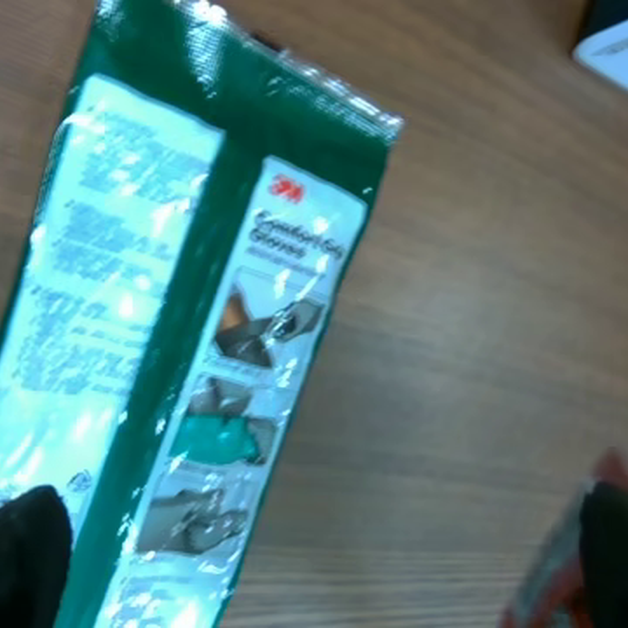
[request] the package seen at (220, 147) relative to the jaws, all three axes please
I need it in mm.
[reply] 42 millimetres to the left, 34 millimetres up and 158 millimetres forward, relative to the hand.
